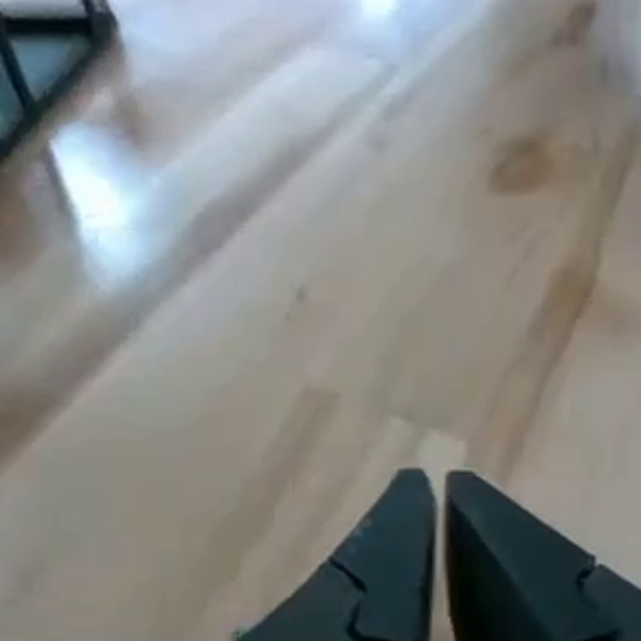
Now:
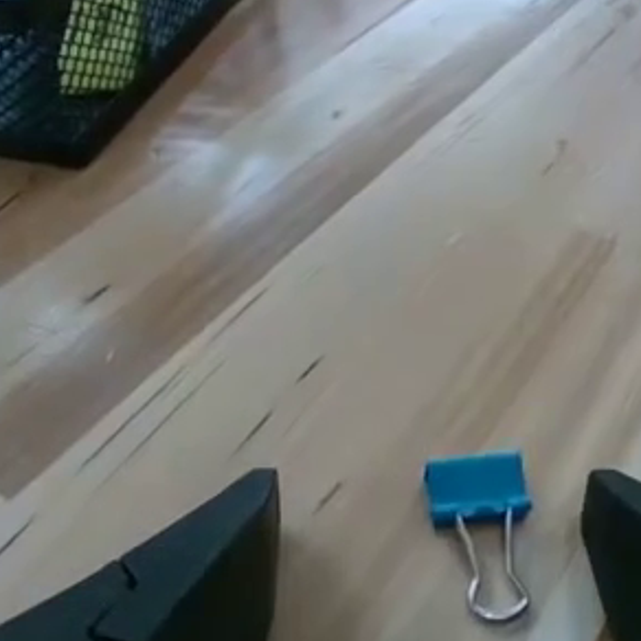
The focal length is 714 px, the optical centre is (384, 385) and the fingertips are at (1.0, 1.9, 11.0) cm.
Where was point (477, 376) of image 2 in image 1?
[200, 556]
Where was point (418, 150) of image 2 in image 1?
[161, 318]
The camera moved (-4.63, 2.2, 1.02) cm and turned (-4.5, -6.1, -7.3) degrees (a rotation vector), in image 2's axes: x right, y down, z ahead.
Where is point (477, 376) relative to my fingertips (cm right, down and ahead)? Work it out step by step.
In image 1: (200, 556)
Lens distortion: small
Corrected for the turn = (200, 556) rotated by (4.5, 6.1, 7.3) degrees = (265, 476)
Parallax in x = 265 - 477 = -212 px
Pixels from centre = 265 - 384 = -119 px
Depth = (focal length * move right - pixels from centre * move ahead) / parallax = (714 * (-4.63) - (-119) * 1.02) / (-212) = (-3305.82 - (-121.38)) / (-212) = -3184.44 / (-212) = 15.0 cm
Right of the camera = (x - centre x) * depth / focal length = (477 - 384) * 15.0 / 714 = 2.0 cm
Down from the camera = (y - centre y) * depth / focal length = (376 - 385) * 15.0 / 714 = -0.2 cm
Offset = (right, down, depth) - fingertips = (2.0, -0.2, 15.0) - (1.0, 1.9, 11.0) = (1.0, -2.1, 4.0) cm
If I closed now, would that point be between the fingertips? no
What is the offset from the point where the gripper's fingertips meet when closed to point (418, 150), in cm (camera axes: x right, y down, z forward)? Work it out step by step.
In image 1: (161, 318)
Lens distortion: small
Corrected for the turn = (161, 318) rotated by (4.5, 6.1, 7.3) degrees = (253, 241)
Parallax in x = 253 - 418 = -165 px
Pixels from centre = 253 - 384 = -131 px
Depth = (focal length * move right - pixels from centre * move ahead) / parallax = (714 * (-4.63) - (-131) * 1.02) / (-165) = (-3305.82 - (-133.62)) / (-165) = -3172.2 / (-165) = 19.2 cm
Right of the camera = (x - centre x) * depth / focal length = (418 - 384) * 19.2 / 714 = 0.9 cm
Down from the camera = (y - centre y) * depth / focal length = (150 - 385) * 19.2 / 714 = -6.3 cm
Offset = (right, down, depth) - fingertips = (0.9, -6.3, 19.2) - (1.0, 1.9, 11.0) = (-0.1, -8.2, 8.2) cm
If I closed now, would that point be between the fingertips? no
